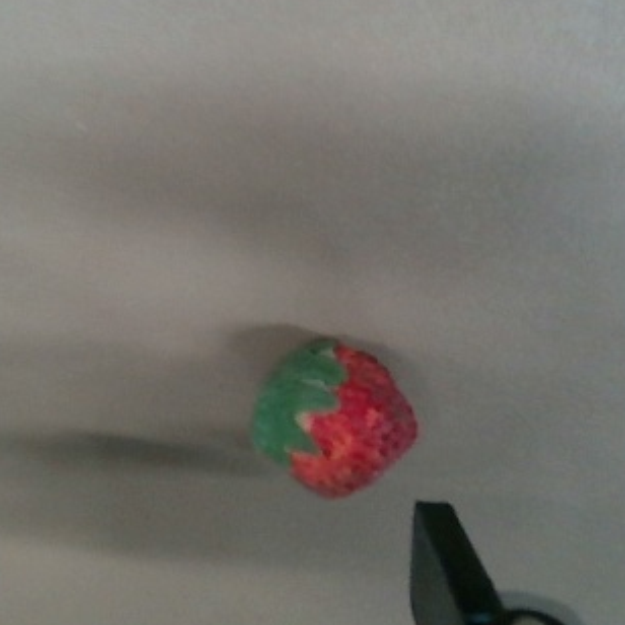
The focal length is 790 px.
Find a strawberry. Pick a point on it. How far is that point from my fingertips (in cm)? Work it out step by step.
Where the fingertips would meet: pixel (207, 522), depth ≈ 16.4 cm
Strawberry: pixel (335, 419), depth ≈ 16.0 cm
Ahead = object depth - fingertip depth = 16.0 - 16.4 = -0.4 cm
Right of the fingertips ≈ 2.6 cm
Down from the fingertips ≈ -2.3 cm
Straight-line distance = sqrt(ahead^2 + right^2 + down^2) = sqrt((-0.4)^2 + 2.6^2 + (-2.3)^2) = 3.5 cm
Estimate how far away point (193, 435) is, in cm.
18.9
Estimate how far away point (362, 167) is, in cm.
17.2
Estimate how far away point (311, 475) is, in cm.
16.5
